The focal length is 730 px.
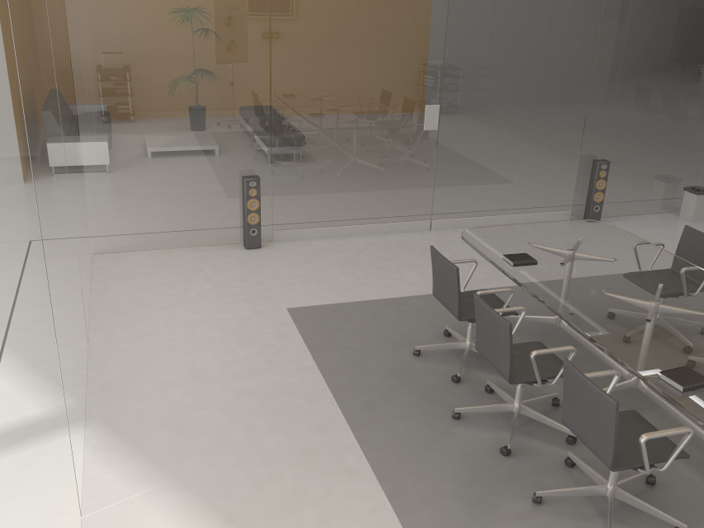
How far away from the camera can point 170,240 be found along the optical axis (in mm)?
7033

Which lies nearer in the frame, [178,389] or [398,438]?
[398,438]

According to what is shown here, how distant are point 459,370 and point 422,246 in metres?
2.65

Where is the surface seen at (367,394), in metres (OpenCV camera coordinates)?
(0.10, 0.85, 4.71)

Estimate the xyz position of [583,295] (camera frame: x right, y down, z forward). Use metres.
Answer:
(1.43, 0.20, 4.51)

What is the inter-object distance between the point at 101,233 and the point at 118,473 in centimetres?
341

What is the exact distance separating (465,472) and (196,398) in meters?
1.75

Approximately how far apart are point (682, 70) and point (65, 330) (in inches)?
281

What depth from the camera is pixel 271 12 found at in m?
6.55

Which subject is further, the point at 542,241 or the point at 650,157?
the point at 650,157

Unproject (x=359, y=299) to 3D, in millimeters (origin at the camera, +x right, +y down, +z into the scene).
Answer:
(62, 294, 6118)

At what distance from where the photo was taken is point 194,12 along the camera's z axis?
637 cm

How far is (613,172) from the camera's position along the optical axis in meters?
8.29

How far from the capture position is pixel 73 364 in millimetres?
3937

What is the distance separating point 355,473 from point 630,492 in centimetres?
147

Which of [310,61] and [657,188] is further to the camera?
[657,188]

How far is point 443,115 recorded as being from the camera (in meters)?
7.41

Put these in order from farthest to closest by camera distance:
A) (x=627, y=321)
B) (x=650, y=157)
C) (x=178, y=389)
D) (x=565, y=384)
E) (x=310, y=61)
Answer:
(x=650, y=157), (x=310, y=61), (x=178, y=389), (x=627, y=321), (x=565, y=384)

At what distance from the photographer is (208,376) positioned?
4.86 metres

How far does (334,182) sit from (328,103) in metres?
0.78

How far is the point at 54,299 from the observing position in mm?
3294

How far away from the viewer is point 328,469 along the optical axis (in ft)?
13.1

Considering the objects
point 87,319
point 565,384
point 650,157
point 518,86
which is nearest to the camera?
point 565,384
